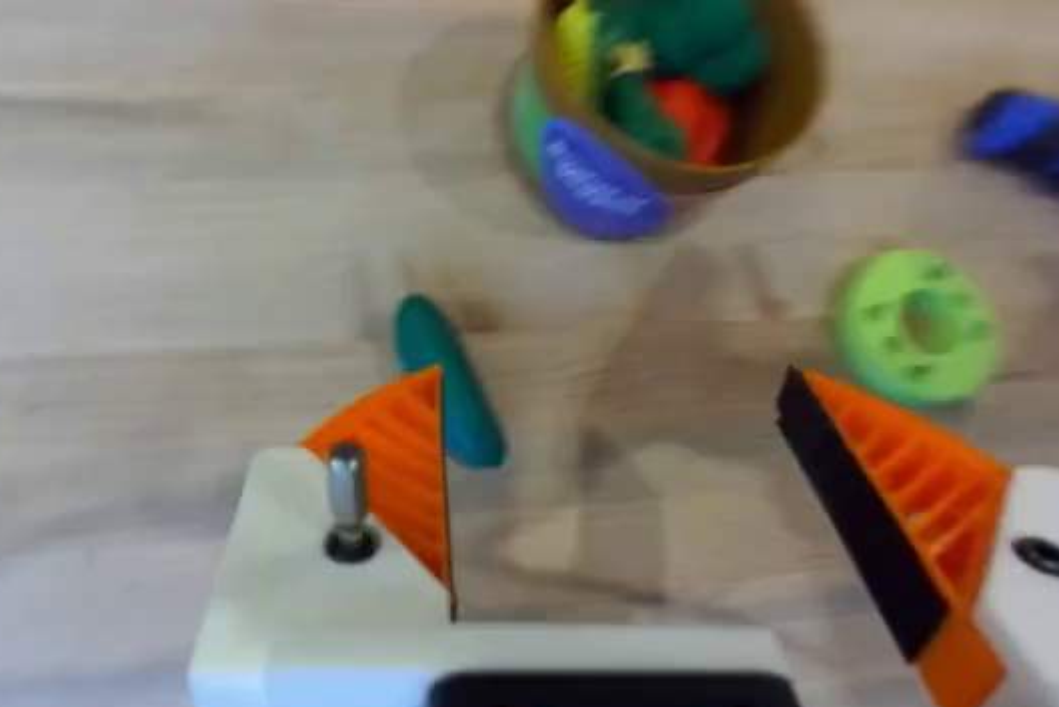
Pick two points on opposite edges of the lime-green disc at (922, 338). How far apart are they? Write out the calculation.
True size ≈ 9.0 cm
Edge pixels: (856, 272), (975, 391)
Size in pixels = √((975 - 856)² + (391 - 272)²) = 168 px
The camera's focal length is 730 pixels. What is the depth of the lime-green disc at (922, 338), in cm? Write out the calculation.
Depth = focal length · true size / size in pixels = 730 · 9.0 / 168 = 39.1 cm
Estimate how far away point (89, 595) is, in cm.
31.9
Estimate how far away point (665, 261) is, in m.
0.406
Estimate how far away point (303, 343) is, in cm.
36.0
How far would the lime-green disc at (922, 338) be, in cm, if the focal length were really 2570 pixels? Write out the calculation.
Depth = focal length · true size / size in pixels = 2570 · 9.0 / 168 = 137.7 cm
